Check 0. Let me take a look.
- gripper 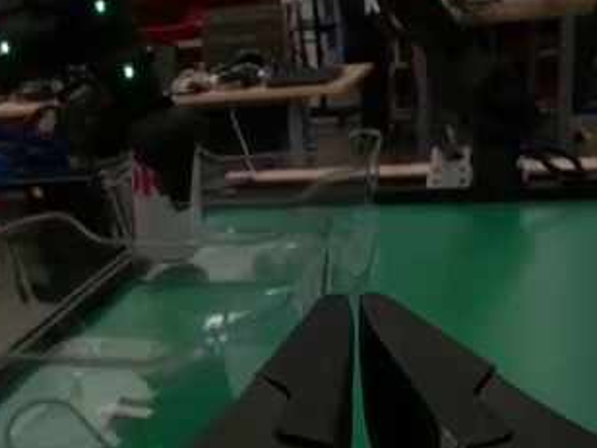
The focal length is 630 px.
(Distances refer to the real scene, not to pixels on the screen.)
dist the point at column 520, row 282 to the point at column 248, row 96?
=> It comes to 210.7 cm.
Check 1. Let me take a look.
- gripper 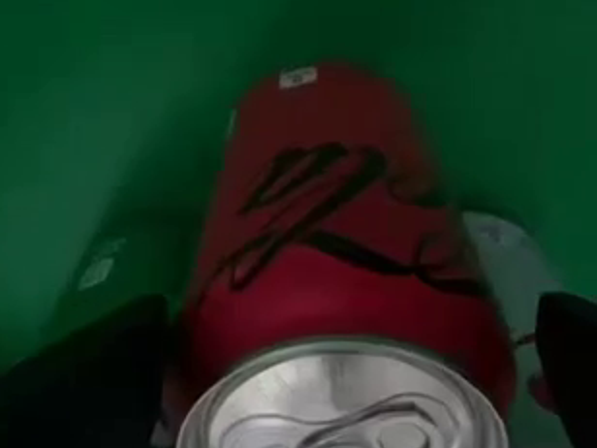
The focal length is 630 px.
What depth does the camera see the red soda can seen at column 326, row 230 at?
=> I'd say 10.6 cm.
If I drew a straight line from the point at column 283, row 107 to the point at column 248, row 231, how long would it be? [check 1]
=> It's about 5.9 cm.
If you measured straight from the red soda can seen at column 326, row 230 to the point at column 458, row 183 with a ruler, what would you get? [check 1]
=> Just about 11.6 cm.
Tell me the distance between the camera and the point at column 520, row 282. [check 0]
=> Around 52.5 cm.
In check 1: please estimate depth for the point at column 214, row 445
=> About 9.9 cm from the camera.
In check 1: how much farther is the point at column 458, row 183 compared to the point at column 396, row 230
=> Just about 10.2 cm.
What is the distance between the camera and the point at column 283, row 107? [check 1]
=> The point at column 283, row 107 sits about 16.2 cm away.
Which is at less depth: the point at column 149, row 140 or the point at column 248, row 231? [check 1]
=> The point at column 248, row 231 is the nearer one.
